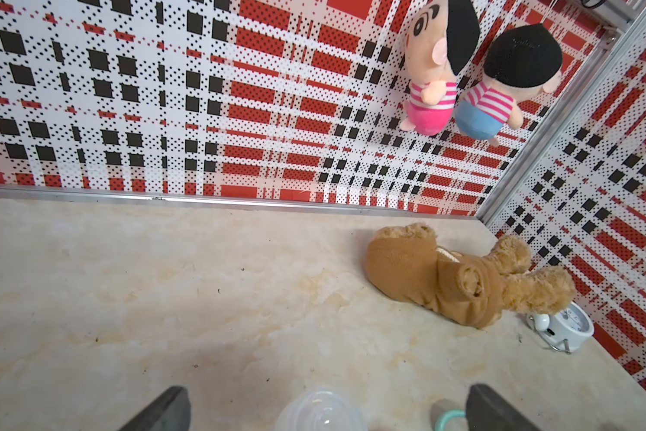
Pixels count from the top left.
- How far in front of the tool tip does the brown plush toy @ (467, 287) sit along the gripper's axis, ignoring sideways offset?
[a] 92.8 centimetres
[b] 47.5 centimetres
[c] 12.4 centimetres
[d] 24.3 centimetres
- [d]
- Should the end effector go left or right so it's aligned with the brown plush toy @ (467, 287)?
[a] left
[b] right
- [b]
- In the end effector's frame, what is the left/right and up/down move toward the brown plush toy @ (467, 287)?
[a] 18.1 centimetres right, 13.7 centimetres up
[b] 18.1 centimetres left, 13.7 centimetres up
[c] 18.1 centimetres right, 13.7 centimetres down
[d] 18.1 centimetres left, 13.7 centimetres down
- [c]
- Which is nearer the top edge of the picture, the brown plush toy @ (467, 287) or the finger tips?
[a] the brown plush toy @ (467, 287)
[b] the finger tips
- [a]
